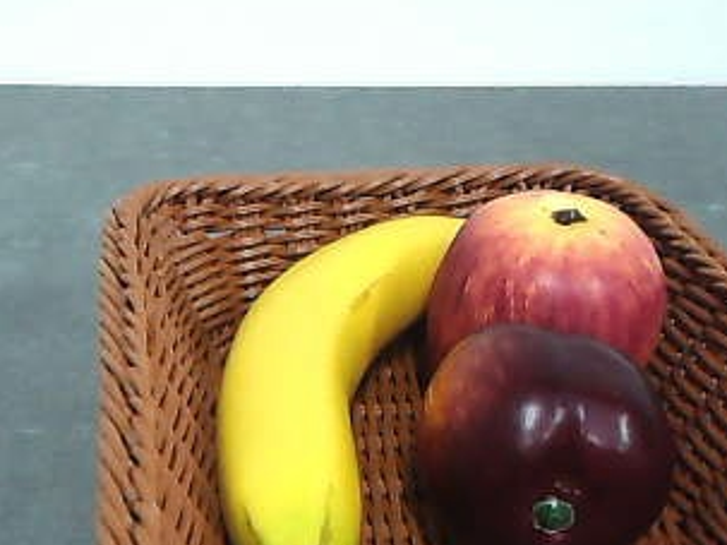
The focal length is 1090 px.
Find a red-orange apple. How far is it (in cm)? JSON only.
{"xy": [548, 274], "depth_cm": 31.6}
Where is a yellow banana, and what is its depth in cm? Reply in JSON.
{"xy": [303, 414], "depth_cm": 29.3}
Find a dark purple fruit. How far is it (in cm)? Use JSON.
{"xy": [541, 442], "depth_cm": 27.0}
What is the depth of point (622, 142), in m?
0.615
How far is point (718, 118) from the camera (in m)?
0.652
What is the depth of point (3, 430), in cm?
37.4
